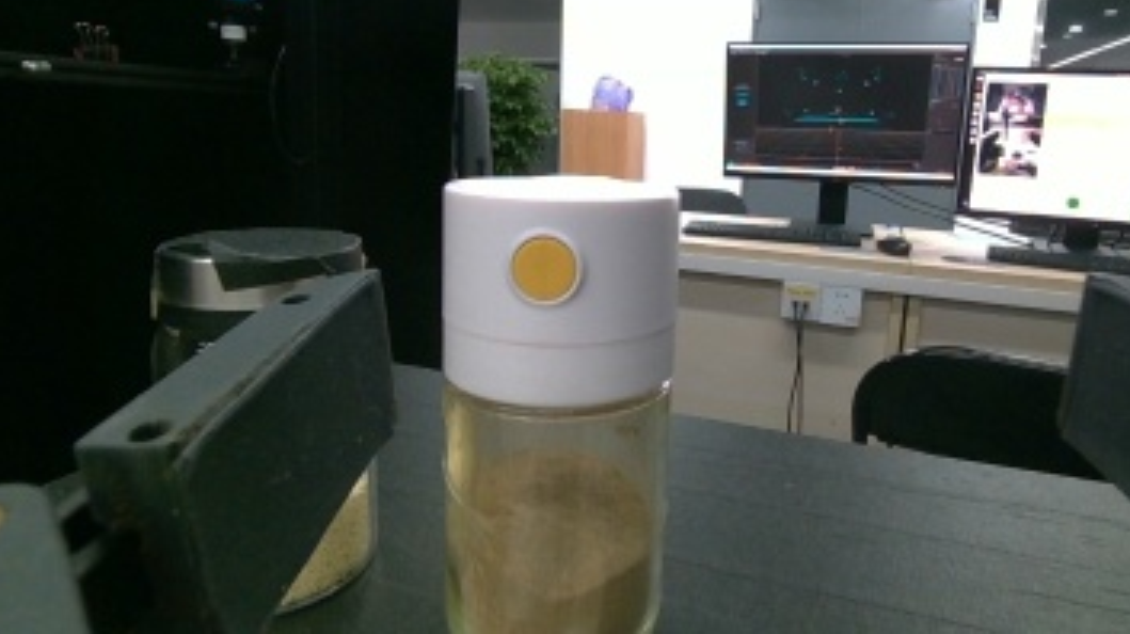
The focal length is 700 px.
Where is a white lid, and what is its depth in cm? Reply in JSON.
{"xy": [555, 241], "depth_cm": 14.9}
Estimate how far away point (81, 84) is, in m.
1.12
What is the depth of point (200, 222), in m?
1.38
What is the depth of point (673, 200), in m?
0.17
